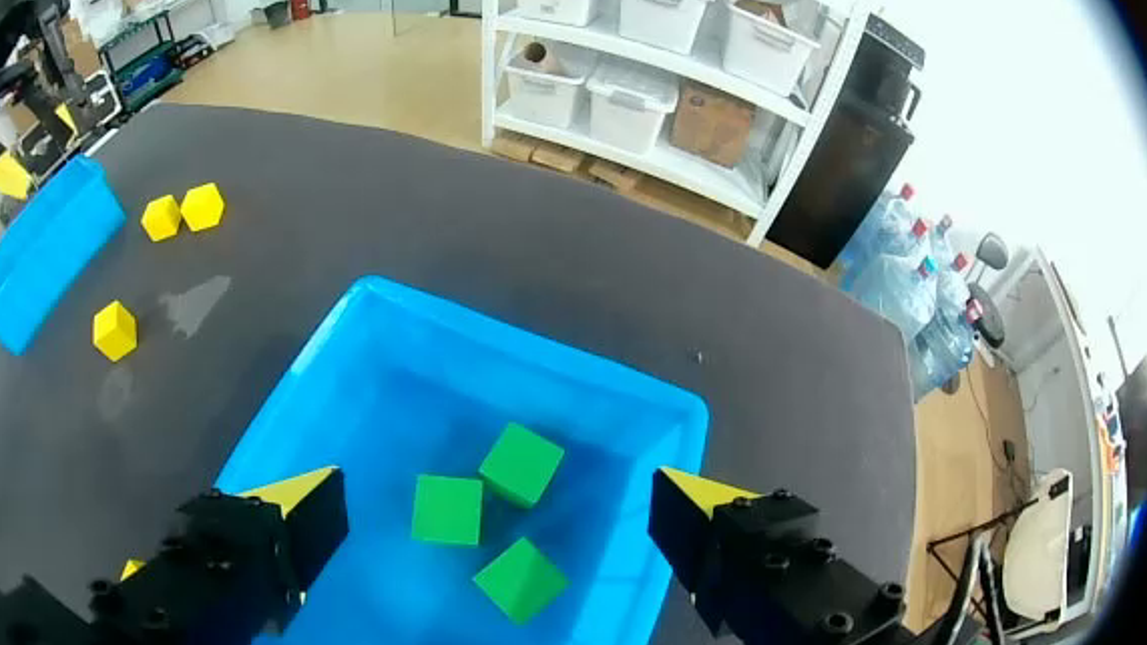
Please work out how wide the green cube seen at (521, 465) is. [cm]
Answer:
2.9 cm
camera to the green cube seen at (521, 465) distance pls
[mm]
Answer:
183 mm
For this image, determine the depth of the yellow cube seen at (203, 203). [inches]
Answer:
11.7 in
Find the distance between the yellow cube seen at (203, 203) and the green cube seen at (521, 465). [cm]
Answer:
35.2 cm
